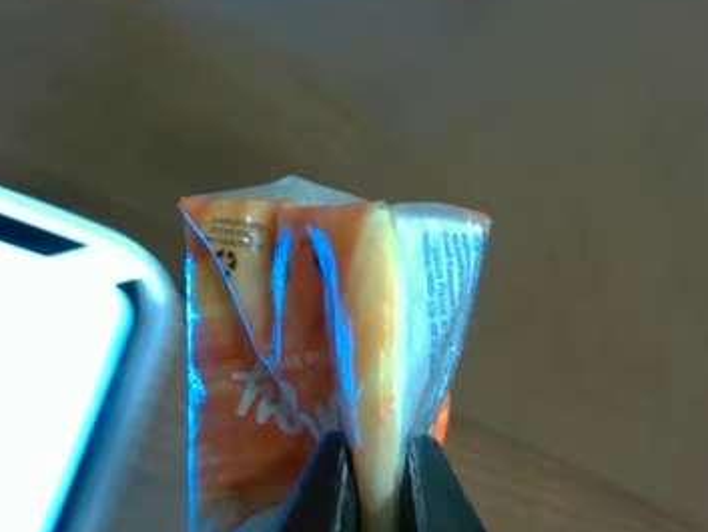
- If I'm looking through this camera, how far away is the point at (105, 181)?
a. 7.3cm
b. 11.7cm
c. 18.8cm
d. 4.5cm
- c. 18.8cm
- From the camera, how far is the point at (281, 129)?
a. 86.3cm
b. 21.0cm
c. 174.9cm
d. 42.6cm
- b. 21.0cm
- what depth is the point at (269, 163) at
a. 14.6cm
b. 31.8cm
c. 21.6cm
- c. 21.6cm
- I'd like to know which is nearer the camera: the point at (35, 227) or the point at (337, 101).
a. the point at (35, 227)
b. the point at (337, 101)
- a. the point at (35, 227)
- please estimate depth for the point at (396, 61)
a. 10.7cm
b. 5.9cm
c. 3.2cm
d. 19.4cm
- d. 19.4cm
